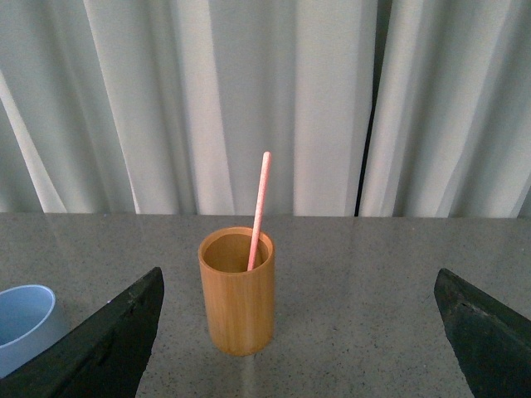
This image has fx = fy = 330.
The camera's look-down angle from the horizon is 28 degrees.
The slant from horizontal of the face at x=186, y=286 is 0 degrees.
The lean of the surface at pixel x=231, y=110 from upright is 5 degrees.
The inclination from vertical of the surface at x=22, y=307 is 9 degrees.
